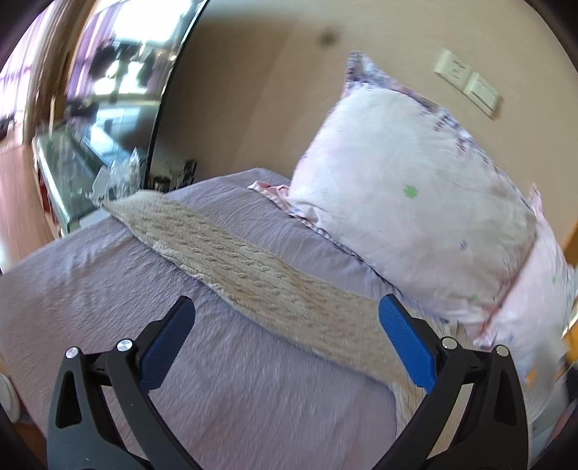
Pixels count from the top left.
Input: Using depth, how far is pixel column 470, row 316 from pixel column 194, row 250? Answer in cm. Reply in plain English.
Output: Roughly 48.5 cm in a straight line.
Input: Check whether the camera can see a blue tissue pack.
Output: no
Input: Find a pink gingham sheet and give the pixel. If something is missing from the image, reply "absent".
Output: absent
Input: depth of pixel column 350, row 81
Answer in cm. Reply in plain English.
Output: Estimated at 36.4 cm.
